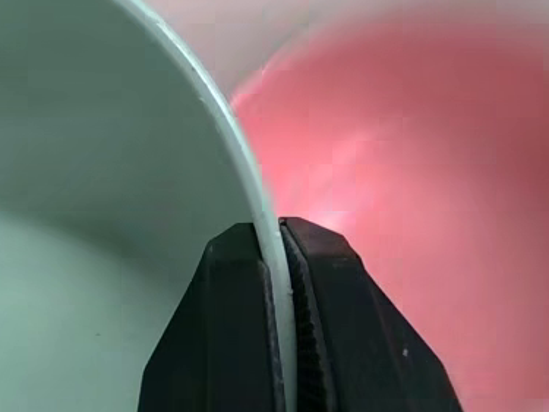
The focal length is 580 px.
Let me know the depth of the spot at [256, 201]. Measure in centimeters. Answer in a sentence. The distance between the lens and the spot at [256, 201] is 8.1 cm.
What's the straight distance from the spot at [56, 342] over to the spot at [226, 260] in centimeters? Answer in a sentence. From the spot at [56, 342] to the spot at [226, 260] it is 6.5 cm.
Need depth of the spot at [485, 286] from the camera. Measure in centimeters. Answer in a sentence. The camera is separated from the spot at [485, 286] by 21.0 cm.
